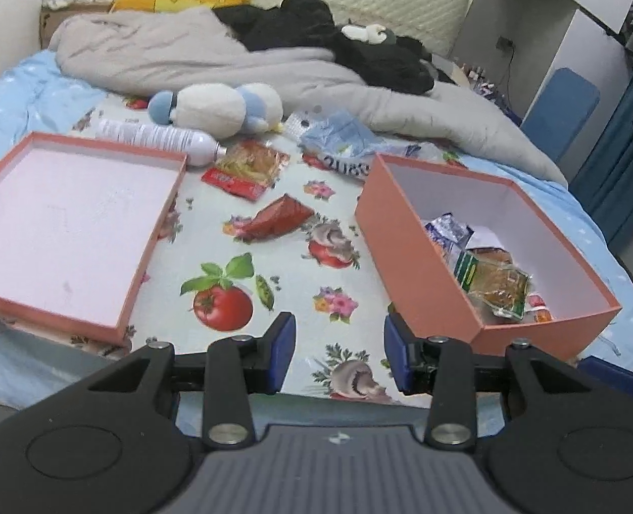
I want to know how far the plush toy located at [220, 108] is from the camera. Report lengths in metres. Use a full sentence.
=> The plush toy located at [220, 108] has a depth from the camera of 0.603 metres.
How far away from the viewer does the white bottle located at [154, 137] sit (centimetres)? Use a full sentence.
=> The depth of the white bottle located at [154, 137] is 56.3 centimetres.
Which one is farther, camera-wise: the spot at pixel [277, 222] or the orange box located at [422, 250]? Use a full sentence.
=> Measured from the camera, the farther of the spot at pixel [277, 222] and the orange box located at [422, 250] is the spot at pixel [277, 222].
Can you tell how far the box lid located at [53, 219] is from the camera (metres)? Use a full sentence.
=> The depth of the box lid located at [53, 219] is 0.435 metres.
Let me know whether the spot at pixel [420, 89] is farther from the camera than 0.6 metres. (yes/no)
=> Yes
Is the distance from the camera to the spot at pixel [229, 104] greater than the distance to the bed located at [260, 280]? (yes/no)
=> Yes
